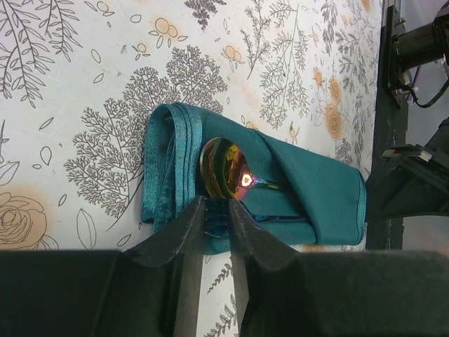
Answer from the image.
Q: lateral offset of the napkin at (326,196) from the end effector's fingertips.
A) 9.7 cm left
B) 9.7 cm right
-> B)
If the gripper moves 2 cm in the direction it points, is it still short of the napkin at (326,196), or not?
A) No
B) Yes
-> B)
